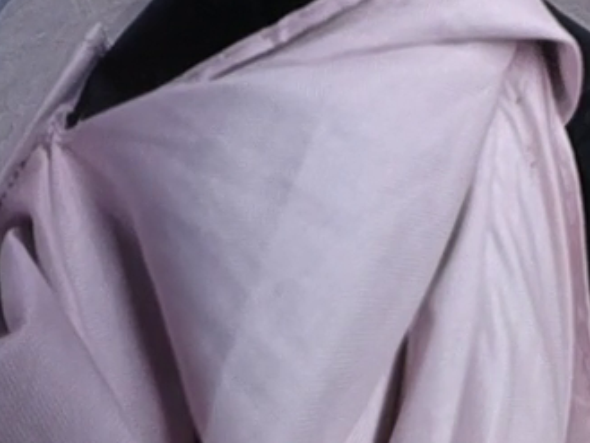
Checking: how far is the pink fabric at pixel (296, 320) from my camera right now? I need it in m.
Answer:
The depth is 0.055m.
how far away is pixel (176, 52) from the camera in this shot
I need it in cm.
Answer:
6.6cm from the camera.
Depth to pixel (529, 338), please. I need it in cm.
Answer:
Close to 5.9cm.
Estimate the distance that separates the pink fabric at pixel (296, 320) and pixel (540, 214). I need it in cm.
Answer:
Estimated: 2.9cm.
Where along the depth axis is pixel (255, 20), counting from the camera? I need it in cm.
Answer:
Pixel (255, 20) sits about 6.4cm away.
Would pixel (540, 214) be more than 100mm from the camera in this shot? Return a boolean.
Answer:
false
